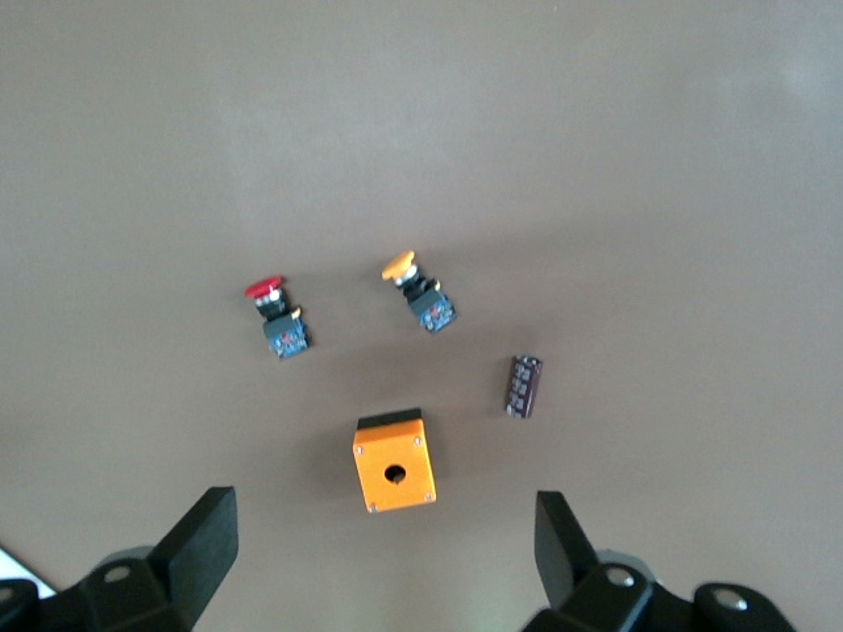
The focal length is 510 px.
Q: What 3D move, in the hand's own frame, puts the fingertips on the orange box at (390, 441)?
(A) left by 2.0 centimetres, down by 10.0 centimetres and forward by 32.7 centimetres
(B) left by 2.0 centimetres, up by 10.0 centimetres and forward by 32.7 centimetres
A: (A) left by 2.0 centimetres, down by 10.0 centimetres and forward by 32.7 centimetres
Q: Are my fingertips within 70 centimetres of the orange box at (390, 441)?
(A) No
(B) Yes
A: (B) Yes
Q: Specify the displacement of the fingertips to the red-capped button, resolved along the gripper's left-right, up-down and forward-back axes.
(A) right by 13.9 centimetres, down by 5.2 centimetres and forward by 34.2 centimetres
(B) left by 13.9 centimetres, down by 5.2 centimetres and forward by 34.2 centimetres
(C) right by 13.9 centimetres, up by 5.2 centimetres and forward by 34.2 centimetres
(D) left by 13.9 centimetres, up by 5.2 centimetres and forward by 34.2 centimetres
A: (D) left by 13.9 centimetres, up by 5.2 centimetres and forward by 34.2 centimetres
